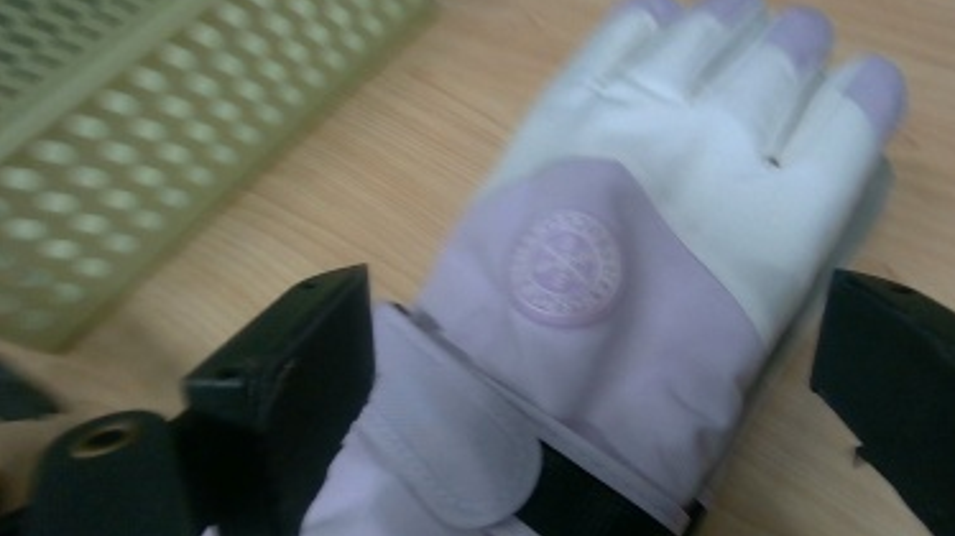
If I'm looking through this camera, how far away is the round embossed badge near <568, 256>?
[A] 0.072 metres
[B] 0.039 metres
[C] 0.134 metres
C
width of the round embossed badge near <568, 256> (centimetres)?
2.7 centimetres
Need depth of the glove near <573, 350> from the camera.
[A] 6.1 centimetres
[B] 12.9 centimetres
B
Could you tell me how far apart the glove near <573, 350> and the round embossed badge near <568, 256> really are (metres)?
0.023 metres
